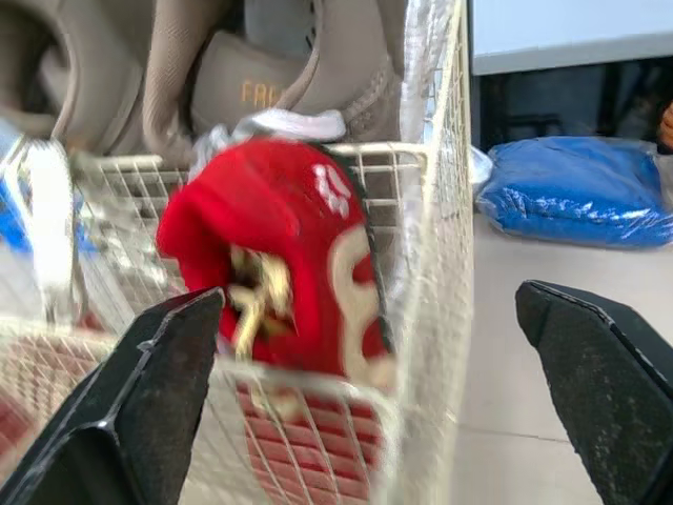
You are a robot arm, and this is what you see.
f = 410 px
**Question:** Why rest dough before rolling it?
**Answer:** Resting relaxes the gluten, so the dough rolls out more easily without springing back.

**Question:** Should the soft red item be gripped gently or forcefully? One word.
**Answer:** Gently

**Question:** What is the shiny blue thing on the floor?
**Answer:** It is a blue plastic bag or package.

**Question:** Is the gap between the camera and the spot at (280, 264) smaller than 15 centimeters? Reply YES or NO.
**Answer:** YES

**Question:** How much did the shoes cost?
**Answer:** Can't tell from the photo.

